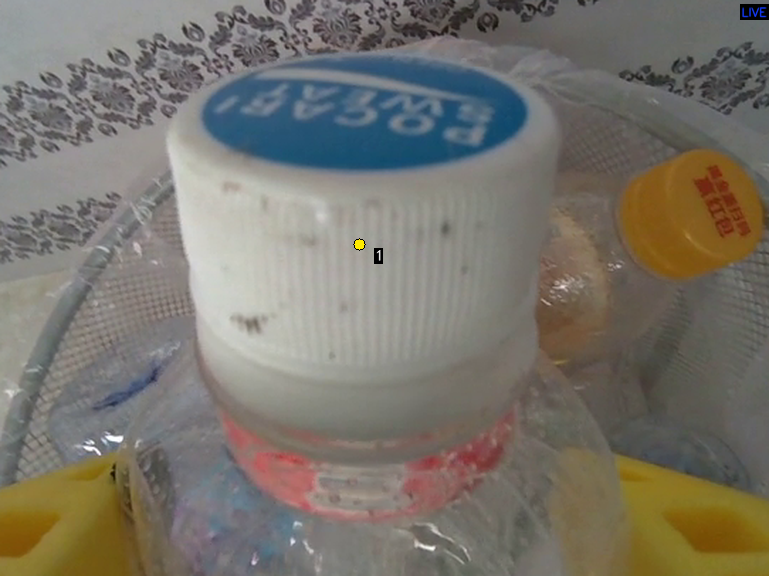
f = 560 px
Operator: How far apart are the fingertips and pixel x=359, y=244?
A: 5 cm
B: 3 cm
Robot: A
